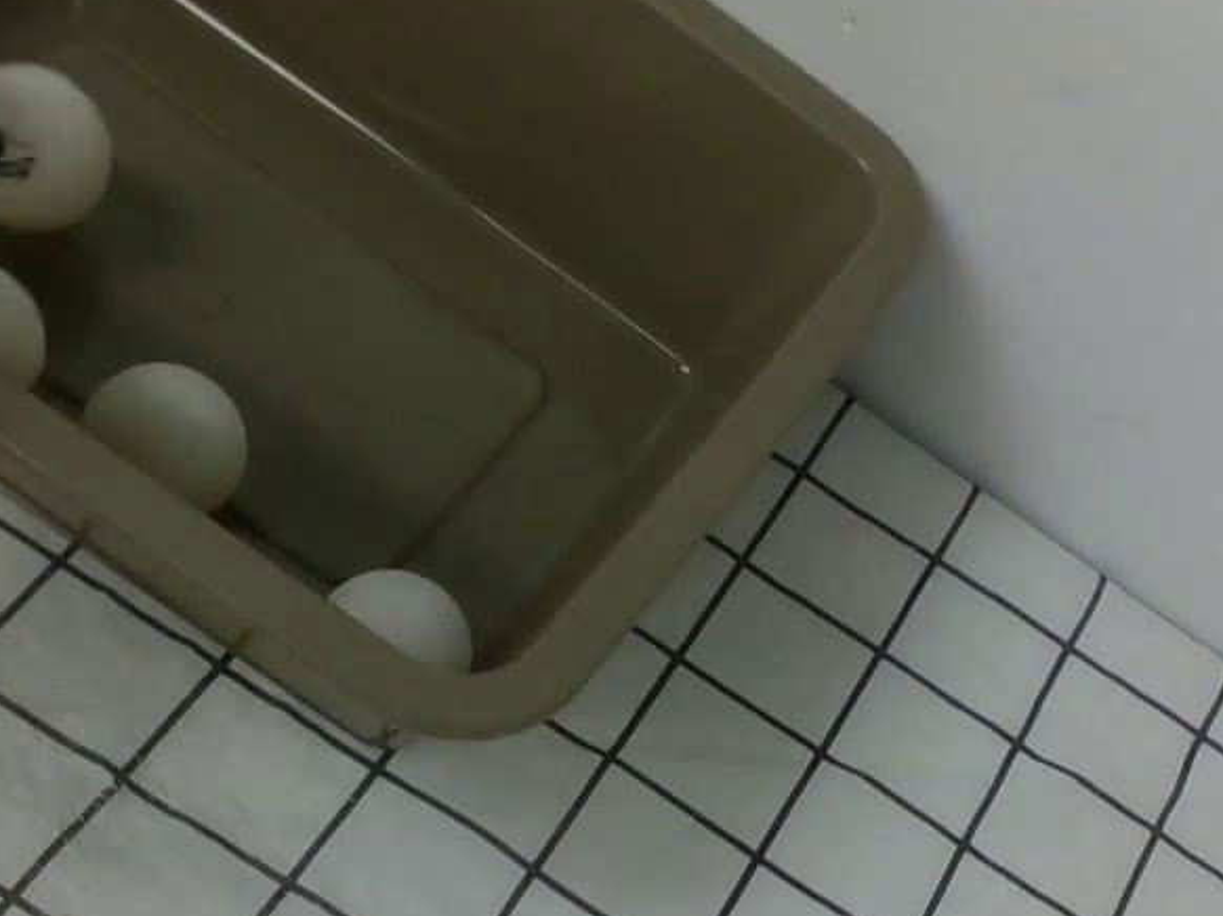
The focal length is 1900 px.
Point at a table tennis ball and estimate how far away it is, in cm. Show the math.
Pixel: (164, 419)
Endpoints: (112, 378), (243, 472)
Apparent size = √((243 − 112)² + (472 − 378)²) = 161 px
True size ≈ 3.9 cm
Distance from the camera = focal length × true size ÷ apparent size = 1900 × 3.9 ÷ 161 = 46.0 cm
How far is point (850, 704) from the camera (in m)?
0.55
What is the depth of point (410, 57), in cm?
55.7
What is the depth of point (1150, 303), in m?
0.52
